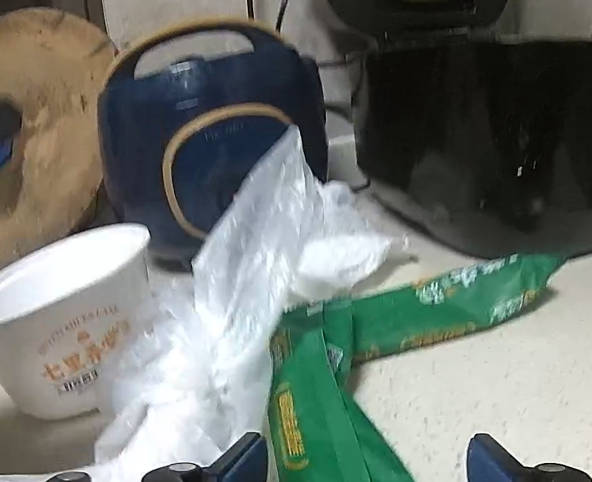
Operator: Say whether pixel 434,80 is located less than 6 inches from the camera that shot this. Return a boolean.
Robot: false
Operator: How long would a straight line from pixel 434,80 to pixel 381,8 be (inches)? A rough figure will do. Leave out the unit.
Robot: 10
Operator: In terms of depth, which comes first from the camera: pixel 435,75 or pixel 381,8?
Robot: pixel 435,75
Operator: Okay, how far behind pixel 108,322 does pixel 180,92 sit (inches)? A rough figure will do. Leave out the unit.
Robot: 5
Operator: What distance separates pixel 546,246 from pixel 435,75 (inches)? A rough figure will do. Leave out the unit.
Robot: 6
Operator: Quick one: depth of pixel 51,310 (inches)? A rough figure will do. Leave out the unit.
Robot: 10
